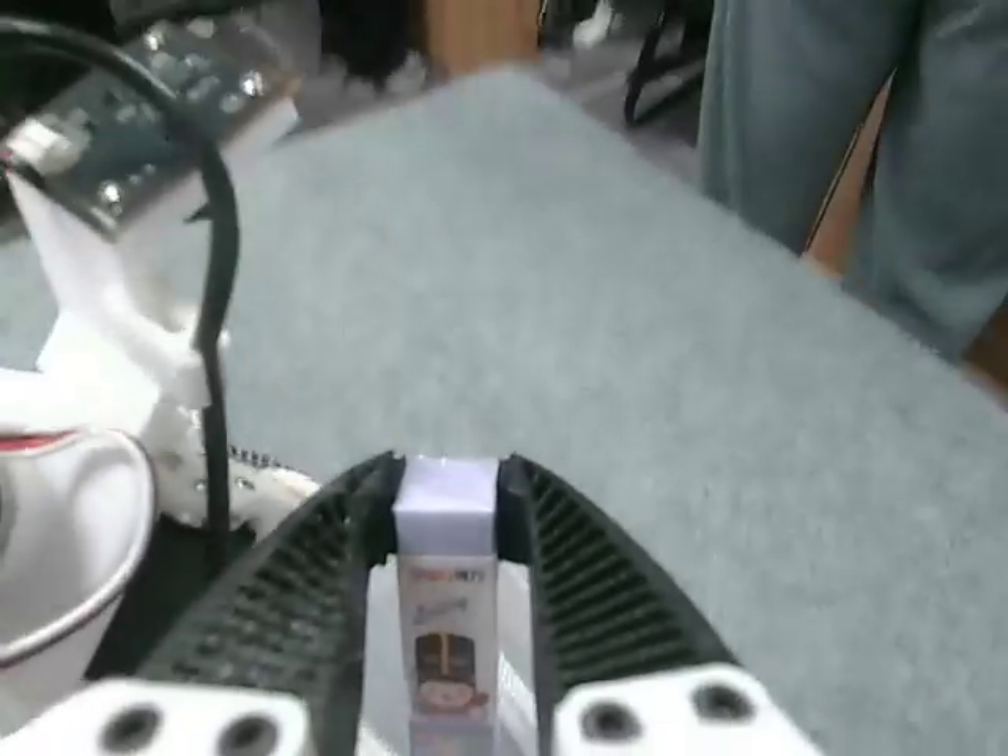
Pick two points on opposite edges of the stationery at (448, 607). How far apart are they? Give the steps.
True span ≈ 1.8 cm
Endpoints: (399, 607), (496, 607)
Span in the image = 496 − 399 = 97 px
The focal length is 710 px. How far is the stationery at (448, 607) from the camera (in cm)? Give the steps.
Depth = focal length × true span / span in the image = 710 × 1.8 / 97 = 13.2 cm
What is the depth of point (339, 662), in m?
0.085
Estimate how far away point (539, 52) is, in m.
1.861
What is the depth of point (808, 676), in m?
0.356
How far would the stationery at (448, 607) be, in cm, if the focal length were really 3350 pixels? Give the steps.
Depth = focal length × true span / span in the image = 3350 × 1.8 / 97 = 62.2 cm
